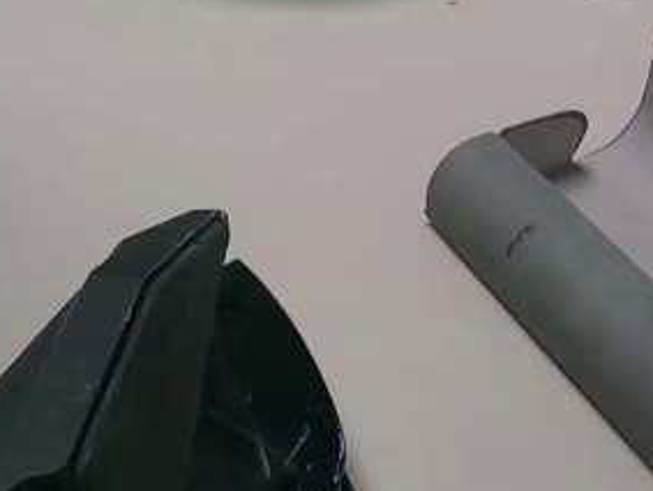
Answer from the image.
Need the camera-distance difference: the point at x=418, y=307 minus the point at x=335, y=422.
It's 4.5 cm farther away.
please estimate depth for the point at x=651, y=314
Approximately 20.5 cm.
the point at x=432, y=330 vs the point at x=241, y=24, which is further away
Probably the point at x=241, y=24.
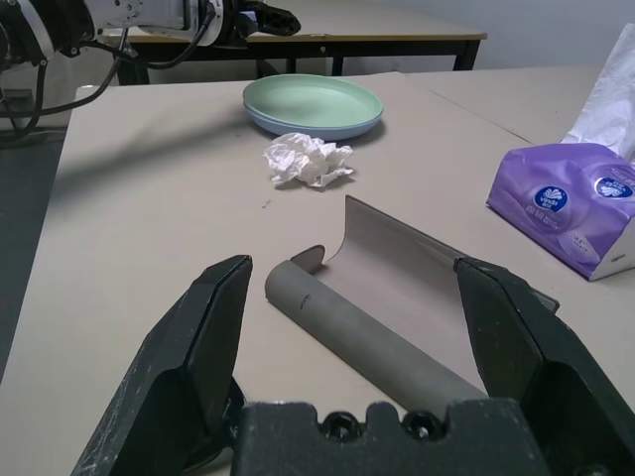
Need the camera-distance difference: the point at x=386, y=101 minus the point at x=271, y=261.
It's 34.6 cm farther away.
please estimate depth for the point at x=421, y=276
Approximately 27.9 cm.
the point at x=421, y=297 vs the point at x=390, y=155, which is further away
Probably the point at x=390, y=155.
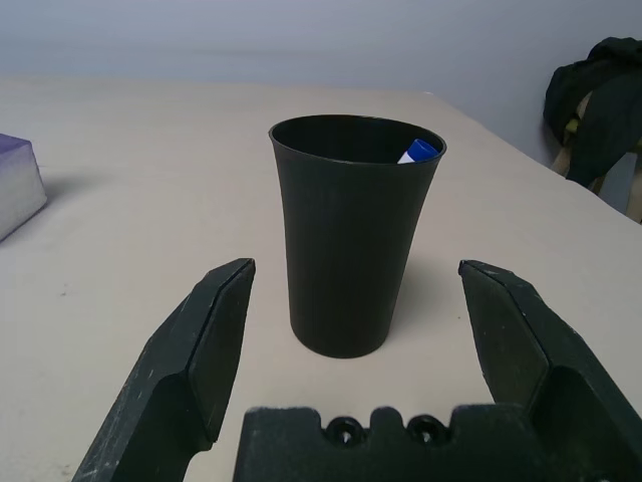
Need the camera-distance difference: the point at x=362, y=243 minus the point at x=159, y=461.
It's 10.7 cm farther away.
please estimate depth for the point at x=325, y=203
Approximately 17.0 cm.
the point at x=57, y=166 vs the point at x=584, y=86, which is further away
Probably the point at x=584, y=86.
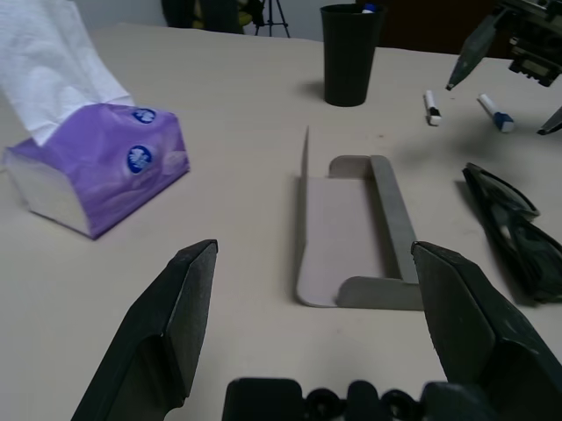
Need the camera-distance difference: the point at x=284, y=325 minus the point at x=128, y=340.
It's 13.7 cm farther away.
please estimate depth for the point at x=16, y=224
Approximately 29.0 cm.
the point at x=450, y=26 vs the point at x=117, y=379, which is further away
Probably the point at x=450, y=26.
